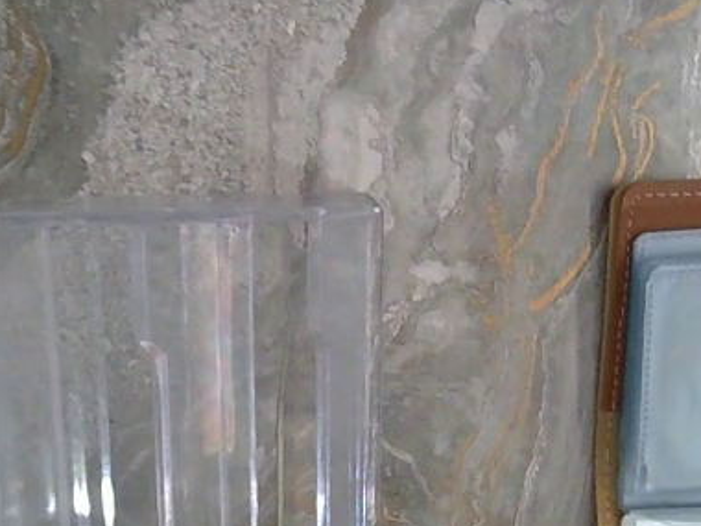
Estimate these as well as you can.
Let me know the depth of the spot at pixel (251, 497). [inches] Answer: 7.3 in
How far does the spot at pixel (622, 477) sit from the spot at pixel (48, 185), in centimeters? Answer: 16.3 cm
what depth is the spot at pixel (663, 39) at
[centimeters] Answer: 18.6 cm
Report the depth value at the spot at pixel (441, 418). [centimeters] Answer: 19.0 cm
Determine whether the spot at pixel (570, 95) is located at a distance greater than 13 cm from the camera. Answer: yep
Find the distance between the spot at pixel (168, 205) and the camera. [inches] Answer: 7.0 in
